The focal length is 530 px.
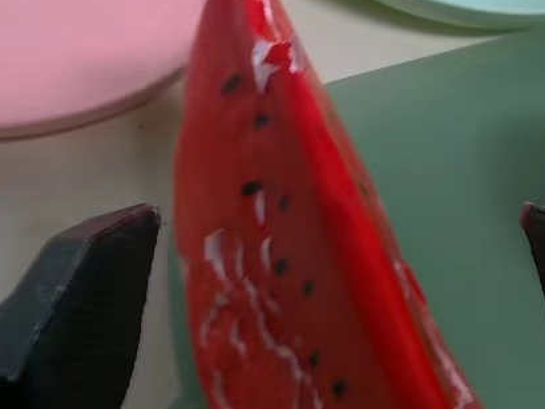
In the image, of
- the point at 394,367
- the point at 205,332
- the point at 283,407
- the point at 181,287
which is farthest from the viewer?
the point at 181,287

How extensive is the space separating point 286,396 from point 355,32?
0.156 meters

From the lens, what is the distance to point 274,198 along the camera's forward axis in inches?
3.87

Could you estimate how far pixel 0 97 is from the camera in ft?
0.584

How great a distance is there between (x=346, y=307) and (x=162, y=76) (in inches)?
4.91

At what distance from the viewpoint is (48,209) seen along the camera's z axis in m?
0.165

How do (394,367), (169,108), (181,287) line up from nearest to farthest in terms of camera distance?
(394,367) → (181,287) → (169,108)

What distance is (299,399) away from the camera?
97mm

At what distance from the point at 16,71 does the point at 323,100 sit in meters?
0.137

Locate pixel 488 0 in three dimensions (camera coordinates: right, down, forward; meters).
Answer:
(0.094, -0.089, 0.219)

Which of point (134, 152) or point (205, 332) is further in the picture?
point (134, 152)

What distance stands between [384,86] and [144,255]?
5.31 inches

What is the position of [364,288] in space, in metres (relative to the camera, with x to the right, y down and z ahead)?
(0.014, 0.012, 0.077)

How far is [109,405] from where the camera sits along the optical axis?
7.5 cm

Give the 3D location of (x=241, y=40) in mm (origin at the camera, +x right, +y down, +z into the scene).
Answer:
(-6, -31, 97)

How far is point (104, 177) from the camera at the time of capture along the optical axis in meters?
0.172

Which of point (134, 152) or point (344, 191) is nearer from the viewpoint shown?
point (344, 191)

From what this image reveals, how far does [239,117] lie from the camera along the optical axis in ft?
0.338

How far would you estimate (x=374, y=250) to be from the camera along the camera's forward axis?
0.077m

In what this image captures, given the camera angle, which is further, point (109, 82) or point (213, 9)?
point (109, 82)

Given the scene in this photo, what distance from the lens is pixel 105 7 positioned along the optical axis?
0.201 metres

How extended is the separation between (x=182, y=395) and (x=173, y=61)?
0.368ft
